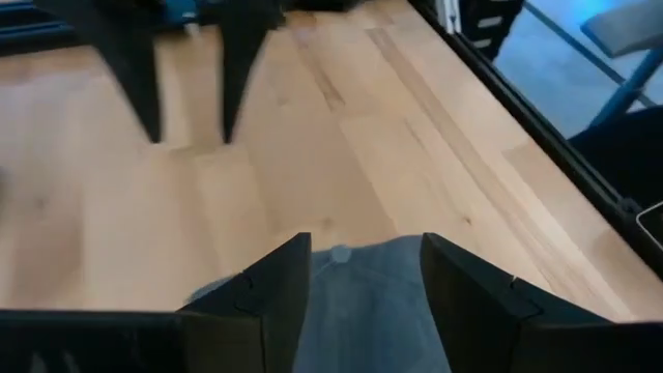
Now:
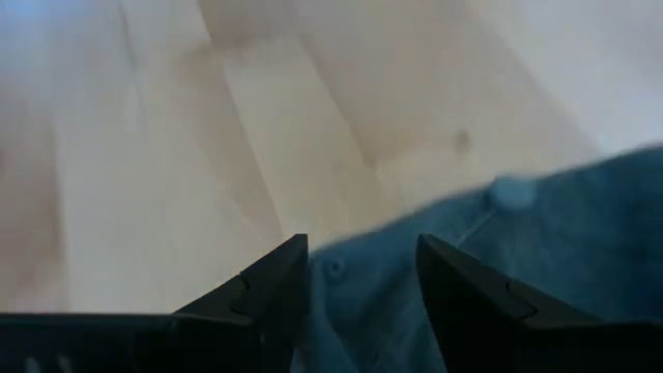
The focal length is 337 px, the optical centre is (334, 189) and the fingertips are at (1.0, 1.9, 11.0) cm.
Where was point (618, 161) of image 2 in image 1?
[394, 240]
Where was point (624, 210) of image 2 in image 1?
[393, 265]
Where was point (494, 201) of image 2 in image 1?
[331, 258]
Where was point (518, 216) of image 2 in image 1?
[342, 266]
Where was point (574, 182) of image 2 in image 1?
[373, 250]
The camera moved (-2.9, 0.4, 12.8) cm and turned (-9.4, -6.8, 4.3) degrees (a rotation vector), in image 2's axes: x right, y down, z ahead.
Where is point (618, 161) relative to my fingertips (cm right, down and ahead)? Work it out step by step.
In image 1: (394, 240)
Lens distortion: small
Without the rotation = (394, 240) rotated by (9.4, 6.8, -4.3) degrees = (437, 179)
Parallax in x = 437 − 618 = -181 px
Pixels from centre = 437 − 334 = 103 px
Depth = (focal length × move right − pixels from centre × move ahead) / parallax = (337 × (-2.9) − 103 × 12.8) / (-181) = (-977.3 − 1318.4) / (-181) = -2295.7 / (-181) = 12.7 cm
Right of the camera ≈ 10.9 cm
Down from the camera ≈ -1.1 cm
From the fingertips = (right, down, depth) − fingertips = (10.9, -1.1, 12.7) − (1.0, 1.9, 11.0) = (9.9, -3.0, 1.7) cm
Between the fingers? no
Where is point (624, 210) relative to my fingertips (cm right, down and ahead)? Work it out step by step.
In image 1: (393, 265)
Lens distortion: small
Without the rotation = (393, 265) rotated by (9.4, 6.8, -4.3) degrees = (437, 204)
Parallax in x = 437 − 624 = -187 px
Pixels from centre = 437 − 334 = 103 px
Depth = (focal length × move right − pixels from centre × move ahead) / parallax = (337 × (-2.9) − 103 × 12.8) / (-187) = (-977.3 − 1318.4) / (-187) = -2295.7 / (-187) = 12.3 cm
Right of the camera = (x − centre x) × depth / focal length = (624 − 334) × 12.3 / 337 = 10.6 cm
Down from the camera = (y − centre y) × depth / focal length = (210 − 189) × 12.3 / 337 = 0.8 cm
From the fingertips = (right, down, depth) − fingertips = (10.6, 0.8, 12.3) − (1.0, 1.9, 11.0) = (9.6, -1.1, 1.3) cm
Between the fingers? no
